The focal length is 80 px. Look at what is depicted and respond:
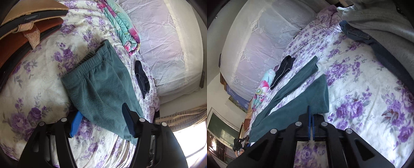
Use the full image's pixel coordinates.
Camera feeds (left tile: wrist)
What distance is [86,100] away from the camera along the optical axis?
10.8cm

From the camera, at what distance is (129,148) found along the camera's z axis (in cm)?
22.8

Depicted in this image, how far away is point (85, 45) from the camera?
149 mm

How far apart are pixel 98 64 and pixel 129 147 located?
31.8 centimetres

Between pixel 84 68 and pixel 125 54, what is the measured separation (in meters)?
0.327

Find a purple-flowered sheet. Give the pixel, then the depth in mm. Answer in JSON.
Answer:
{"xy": [38, 80], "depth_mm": 66}

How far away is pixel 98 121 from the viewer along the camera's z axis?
0.119m

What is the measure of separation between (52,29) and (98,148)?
21.2 cm

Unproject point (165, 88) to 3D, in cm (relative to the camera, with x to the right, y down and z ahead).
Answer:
(87.4, 5.5, 85.5)

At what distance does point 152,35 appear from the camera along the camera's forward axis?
0.587m

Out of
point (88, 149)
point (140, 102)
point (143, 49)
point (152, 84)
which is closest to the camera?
point (88, 149)

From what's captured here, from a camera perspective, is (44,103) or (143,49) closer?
(44,103)

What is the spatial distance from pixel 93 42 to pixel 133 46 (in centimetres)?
32.6

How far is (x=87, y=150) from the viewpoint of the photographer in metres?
0.091

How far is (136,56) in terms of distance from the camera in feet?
2.358

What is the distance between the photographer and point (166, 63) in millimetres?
680

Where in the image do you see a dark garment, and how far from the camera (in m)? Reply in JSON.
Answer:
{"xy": [142, 78], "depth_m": 0.584}

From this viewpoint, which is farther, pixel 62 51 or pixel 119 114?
pixel 119 114

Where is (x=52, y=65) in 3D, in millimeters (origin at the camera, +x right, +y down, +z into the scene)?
(-63, -24, 84)
